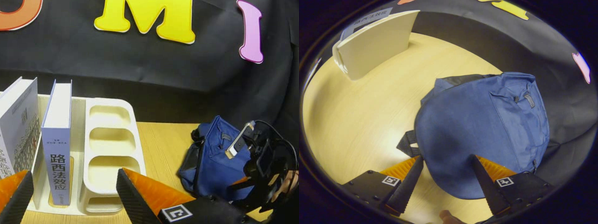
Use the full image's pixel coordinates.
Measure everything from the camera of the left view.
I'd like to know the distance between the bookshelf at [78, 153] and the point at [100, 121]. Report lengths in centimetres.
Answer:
A string stretched from the bookshelf at [78, 153] to the point at [100, 121] would measure 15.6 cm.
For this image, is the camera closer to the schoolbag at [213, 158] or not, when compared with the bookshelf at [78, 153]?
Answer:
no
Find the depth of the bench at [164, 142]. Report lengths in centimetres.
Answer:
The distance between the lens and the bench at [164, 142] is 54.2 cm.
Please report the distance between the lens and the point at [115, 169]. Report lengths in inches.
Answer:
The point at [115, 169] lies at roughly 9.2 in from the camera.
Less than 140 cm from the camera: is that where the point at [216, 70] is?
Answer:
yes
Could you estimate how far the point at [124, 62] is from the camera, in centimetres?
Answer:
The point at [124, 62] sits 47.9 cm from the camera.
